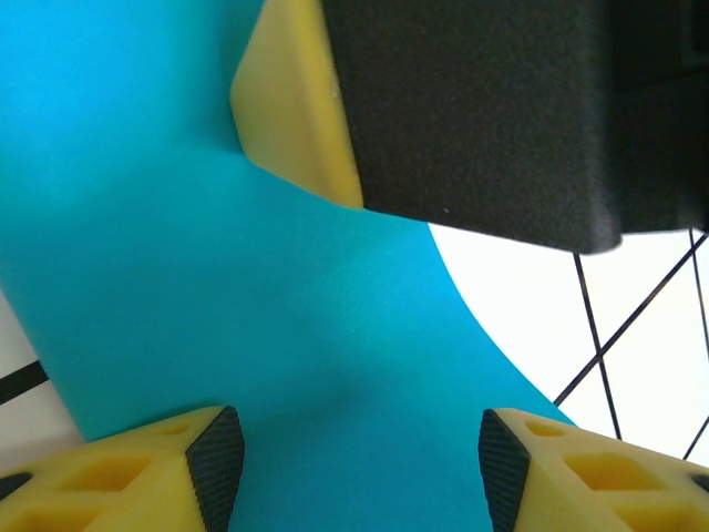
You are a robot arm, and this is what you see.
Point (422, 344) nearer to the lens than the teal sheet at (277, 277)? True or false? False.
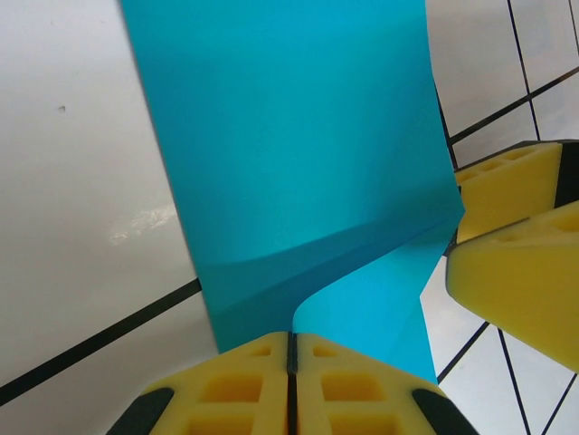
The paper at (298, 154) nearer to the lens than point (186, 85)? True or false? False.
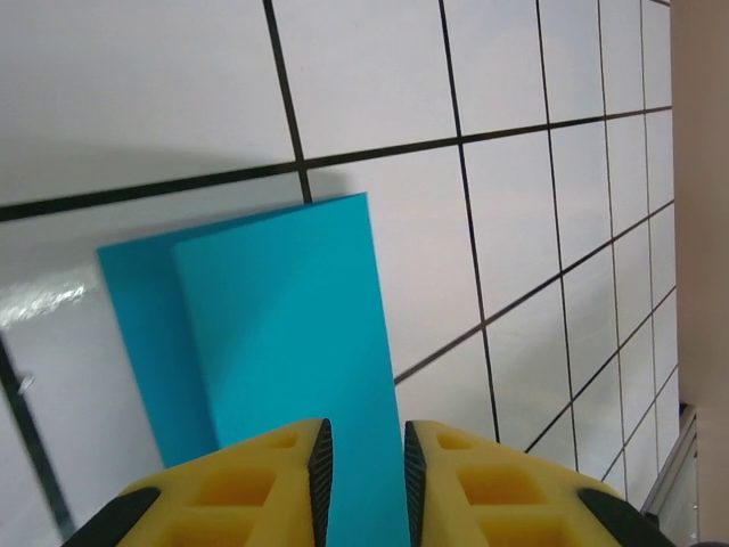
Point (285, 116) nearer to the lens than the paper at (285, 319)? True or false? False.
